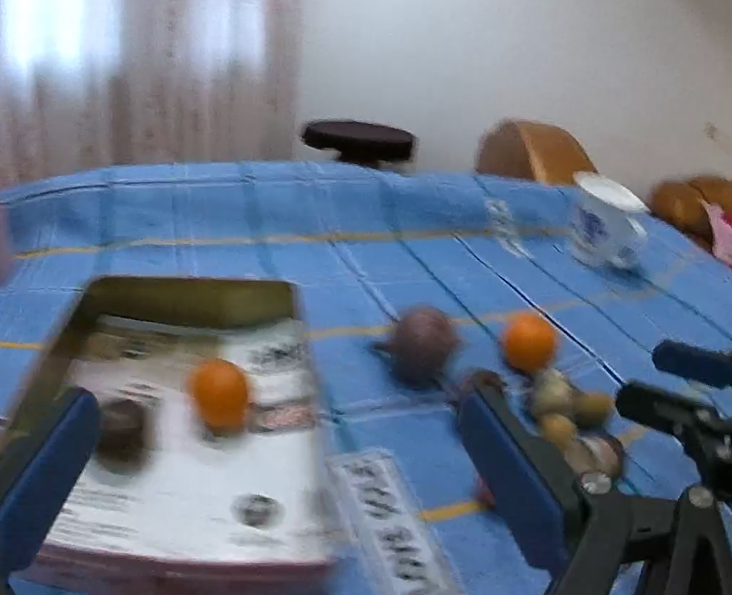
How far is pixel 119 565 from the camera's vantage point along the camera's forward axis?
0.110 meters

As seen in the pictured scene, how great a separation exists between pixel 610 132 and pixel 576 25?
26.90 inches

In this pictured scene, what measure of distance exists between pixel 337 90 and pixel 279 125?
44.0cm

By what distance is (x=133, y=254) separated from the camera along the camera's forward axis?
37.4 centimetres

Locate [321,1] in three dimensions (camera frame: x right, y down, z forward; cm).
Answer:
(-18.7, -177.4, 217.9)

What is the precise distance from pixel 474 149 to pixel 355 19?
106.7 centimetres

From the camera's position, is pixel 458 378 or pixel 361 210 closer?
pixel 458 378

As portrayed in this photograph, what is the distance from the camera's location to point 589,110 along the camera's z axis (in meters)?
2.269

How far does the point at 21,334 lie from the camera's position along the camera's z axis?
0.805ft

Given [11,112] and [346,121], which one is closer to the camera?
[11,112]

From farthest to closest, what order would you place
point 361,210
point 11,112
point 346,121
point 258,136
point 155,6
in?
point 346,121 → point 258,136 → point 155,6 → point 11,112 → point 361,210

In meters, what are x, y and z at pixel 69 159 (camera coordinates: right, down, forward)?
(-0.844, -0.397, 0.998)

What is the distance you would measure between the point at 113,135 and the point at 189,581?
145.5 cm

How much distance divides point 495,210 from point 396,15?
7.408 feet

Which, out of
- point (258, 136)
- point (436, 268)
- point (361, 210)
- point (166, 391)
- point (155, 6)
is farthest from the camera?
point (258, 136)

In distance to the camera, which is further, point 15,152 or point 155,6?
point 155,6

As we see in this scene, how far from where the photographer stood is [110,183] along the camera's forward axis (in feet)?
1.306

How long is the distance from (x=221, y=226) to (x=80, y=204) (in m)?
0.159

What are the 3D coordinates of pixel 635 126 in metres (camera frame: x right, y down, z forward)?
(1.791, -1.015, 2.249)

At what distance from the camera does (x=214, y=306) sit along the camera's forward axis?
11.42 inches

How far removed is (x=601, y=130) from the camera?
7.586 ft

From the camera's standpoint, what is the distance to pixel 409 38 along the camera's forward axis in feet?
7.404

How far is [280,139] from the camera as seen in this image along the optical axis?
7.909 ft
